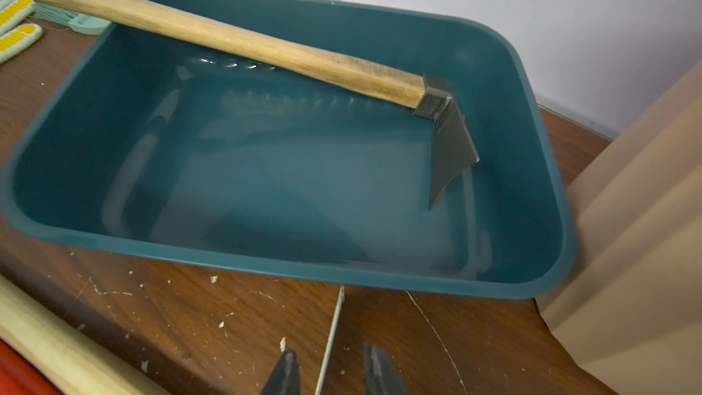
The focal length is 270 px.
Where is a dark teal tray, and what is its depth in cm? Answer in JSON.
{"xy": [190, 154], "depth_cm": 26.9}
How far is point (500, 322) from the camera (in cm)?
20.7
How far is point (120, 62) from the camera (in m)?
0.237
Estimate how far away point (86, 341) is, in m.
0.179
